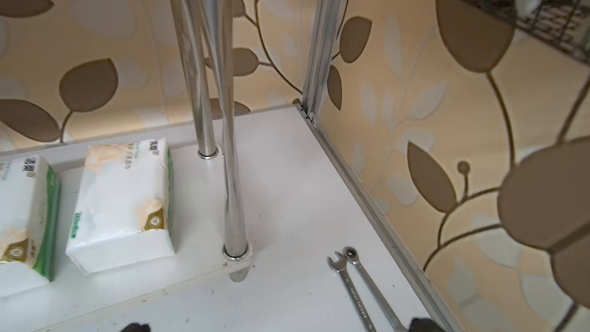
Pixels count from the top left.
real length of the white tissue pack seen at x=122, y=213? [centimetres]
13.4
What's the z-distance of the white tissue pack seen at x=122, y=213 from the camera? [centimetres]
26.9
